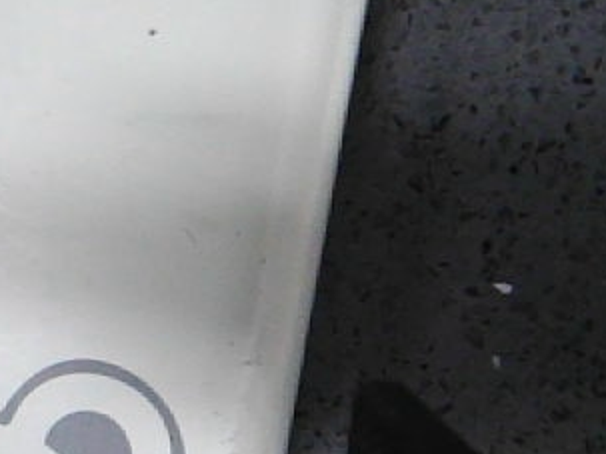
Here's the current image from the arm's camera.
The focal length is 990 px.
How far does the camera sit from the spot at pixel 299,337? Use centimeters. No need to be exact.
18 centimeters
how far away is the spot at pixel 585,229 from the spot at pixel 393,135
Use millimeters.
35 millimeters
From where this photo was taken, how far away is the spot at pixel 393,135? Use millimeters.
174 millimeters
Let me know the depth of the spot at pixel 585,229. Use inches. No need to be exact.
7 inches
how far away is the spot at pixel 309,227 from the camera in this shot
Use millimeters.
174 millimeters
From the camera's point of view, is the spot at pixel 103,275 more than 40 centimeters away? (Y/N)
N
